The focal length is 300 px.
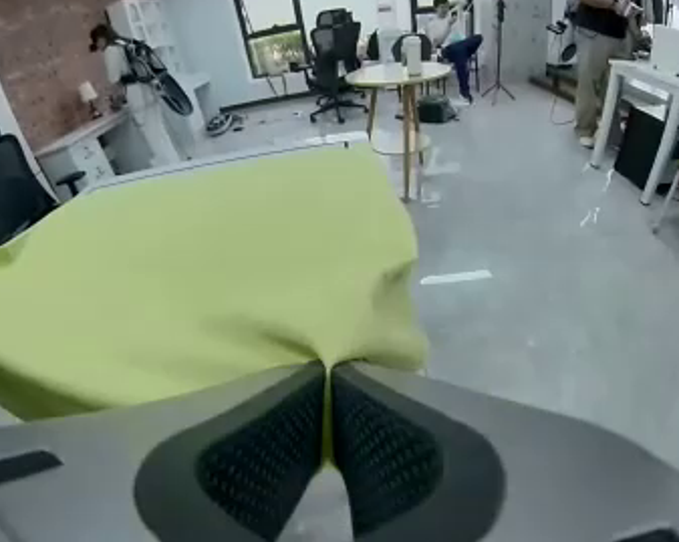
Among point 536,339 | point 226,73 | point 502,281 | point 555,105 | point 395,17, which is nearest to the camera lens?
point 536,339

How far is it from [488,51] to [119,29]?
643.9 cm

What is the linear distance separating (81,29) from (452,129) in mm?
5379

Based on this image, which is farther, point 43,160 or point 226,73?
point 226,73

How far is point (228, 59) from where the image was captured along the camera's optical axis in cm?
523.7

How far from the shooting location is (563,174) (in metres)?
2.505

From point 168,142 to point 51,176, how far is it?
1.456m

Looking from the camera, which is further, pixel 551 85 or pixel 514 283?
pixel 551 85

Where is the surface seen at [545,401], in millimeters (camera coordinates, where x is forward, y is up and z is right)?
(1306, -640, 954)

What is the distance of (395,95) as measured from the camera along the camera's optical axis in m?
4.747

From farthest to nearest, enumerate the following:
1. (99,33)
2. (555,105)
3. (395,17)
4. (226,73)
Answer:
(226,73), (395,17), (555,105), (99,33)

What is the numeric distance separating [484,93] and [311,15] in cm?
371.3

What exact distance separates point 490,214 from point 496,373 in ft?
4.259

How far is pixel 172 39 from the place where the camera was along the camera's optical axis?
4.375 meters

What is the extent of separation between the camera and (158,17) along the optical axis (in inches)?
151.49

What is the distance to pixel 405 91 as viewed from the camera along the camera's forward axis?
1950mm

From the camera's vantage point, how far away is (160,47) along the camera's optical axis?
13.152 ft

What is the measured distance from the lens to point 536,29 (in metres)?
4.182

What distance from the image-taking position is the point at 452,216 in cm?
231.9

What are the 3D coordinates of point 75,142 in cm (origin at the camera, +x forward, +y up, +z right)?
(239.6, 122.9, -273.1)

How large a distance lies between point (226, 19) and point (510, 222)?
631.8cm

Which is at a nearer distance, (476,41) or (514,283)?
(514,283)

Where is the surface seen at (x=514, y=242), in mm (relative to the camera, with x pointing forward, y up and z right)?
(2030, 166, 1227)
